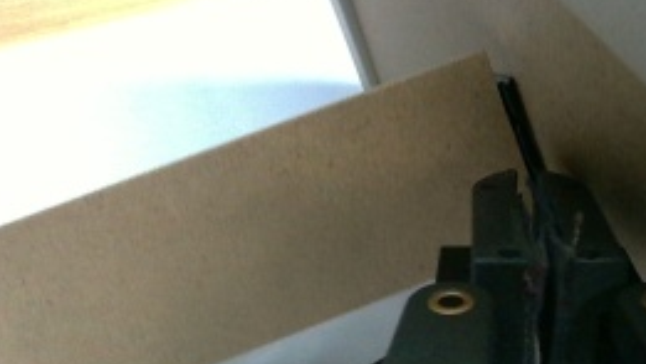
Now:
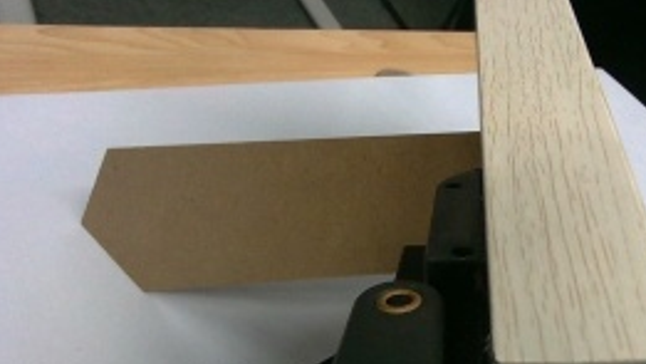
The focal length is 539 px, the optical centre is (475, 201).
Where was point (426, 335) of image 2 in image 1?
on the gripper
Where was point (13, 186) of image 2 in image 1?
out of view
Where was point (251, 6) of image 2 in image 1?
out of view
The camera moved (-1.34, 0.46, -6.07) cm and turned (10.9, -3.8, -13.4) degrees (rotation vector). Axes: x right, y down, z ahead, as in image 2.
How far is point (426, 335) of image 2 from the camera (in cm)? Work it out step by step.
Match in image 1: it moves with the camera, so can't triangulate
Depth ≈ 6.9 cm
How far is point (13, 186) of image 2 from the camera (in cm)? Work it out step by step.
Match in image 1: out of view, so can't triangulate
Depth ≈ 24.0 cm
